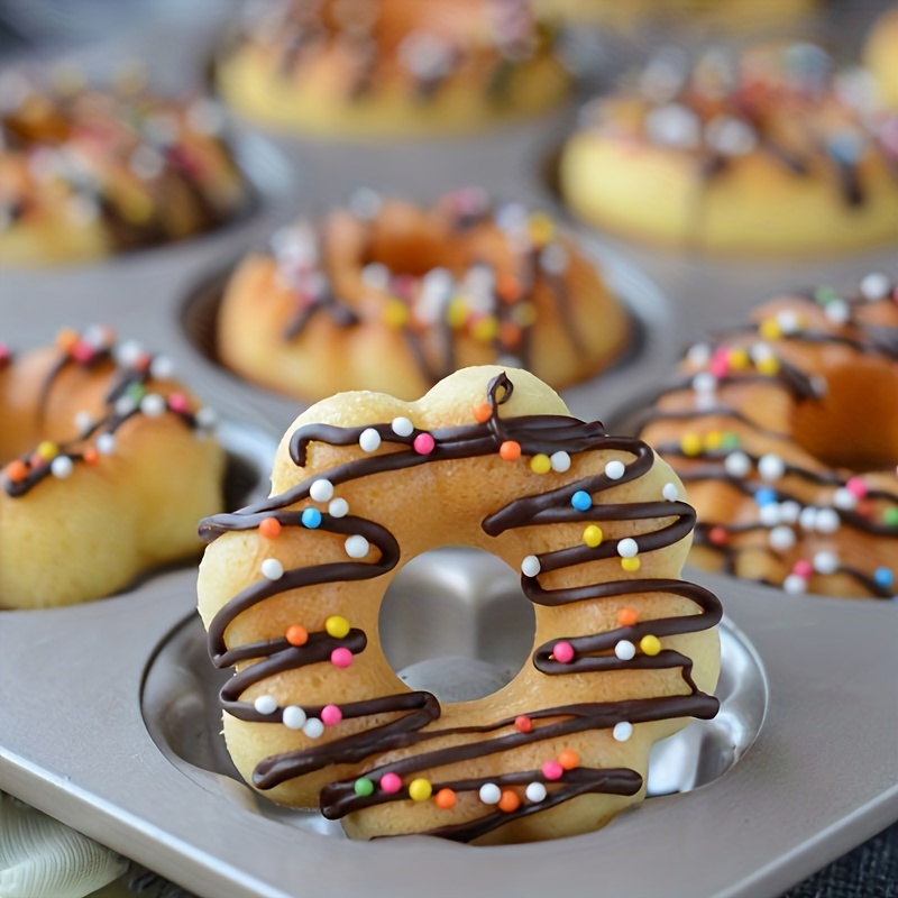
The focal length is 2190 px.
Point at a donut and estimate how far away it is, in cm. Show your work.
Location: (513, 514)
Edge pixels: (208, 622), (720, 608)
Size in pixels = √((720 - 208)² + (622 - 608)²) = 512 px
Real size ≈ 7.2 cm
Distance = focal length × real size / size in pixels = 2190 × 7.2 / 512 = 30.8 cm
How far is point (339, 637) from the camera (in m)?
0.306
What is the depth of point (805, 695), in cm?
34.2
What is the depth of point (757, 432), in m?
0.398
